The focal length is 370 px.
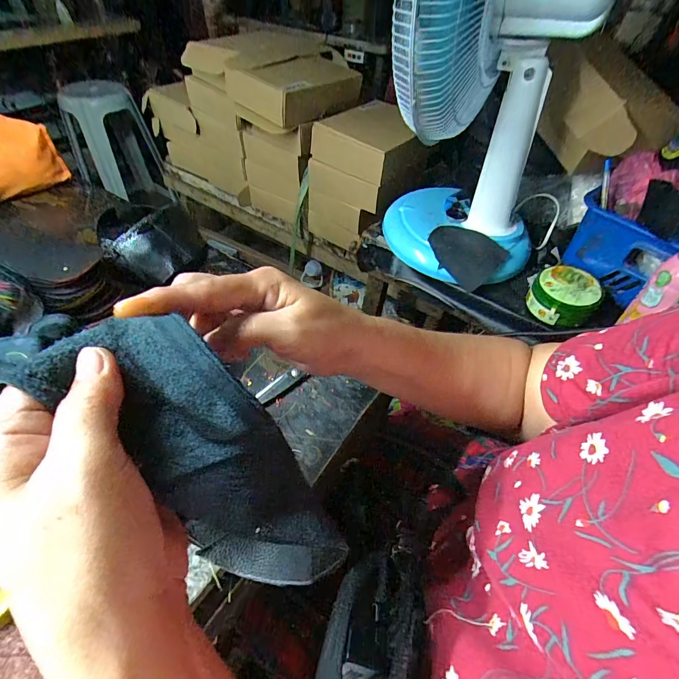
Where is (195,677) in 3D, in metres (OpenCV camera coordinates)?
(-0.056, 0.132, 0.143)

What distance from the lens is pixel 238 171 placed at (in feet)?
3.737

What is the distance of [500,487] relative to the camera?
26.6 cm

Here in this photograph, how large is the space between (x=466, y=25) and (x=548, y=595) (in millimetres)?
537

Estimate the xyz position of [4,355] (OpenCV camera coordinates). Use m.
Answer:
(-0.312, 0.015, 0.341)

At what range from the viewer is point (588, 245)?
609mm

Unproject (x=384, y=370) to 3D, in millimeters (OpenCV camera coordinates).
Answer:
(34, 23, 273)

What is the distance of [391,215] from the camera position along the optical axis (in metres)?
0.751

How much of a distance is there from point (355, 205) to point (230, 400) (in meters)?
0.821

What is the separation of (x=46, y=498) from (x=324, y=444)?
0.883ft

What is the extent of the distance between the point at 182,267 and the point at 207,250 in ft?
0.241

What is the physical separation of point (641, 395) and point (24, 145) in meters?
0.906

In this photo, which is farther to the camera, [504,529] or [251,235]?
[251,235]

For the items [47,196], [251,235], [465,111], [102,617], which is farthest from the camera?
[251,235]

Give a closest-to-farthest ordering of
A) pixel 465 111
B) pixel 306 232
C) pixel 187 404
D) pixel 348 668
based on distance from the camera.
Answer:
1. pixel 187 404
2. pixel 348 668
3. pixel 465 111
4. pixel 306 232

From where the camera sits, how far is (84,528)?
4.71 inches

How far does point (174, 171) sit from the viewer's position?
4.584 feet

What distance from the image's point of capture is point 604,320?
2.078ft

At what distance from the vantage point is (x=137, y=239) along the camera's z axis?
0.495 metres

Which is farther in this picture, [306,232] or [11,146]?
[306,232]

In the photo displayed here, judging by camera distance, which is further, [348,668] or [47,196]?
[47,196]

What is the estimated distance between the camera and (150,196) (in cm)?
207.6

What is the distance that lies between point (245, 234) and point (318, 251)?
0.585m
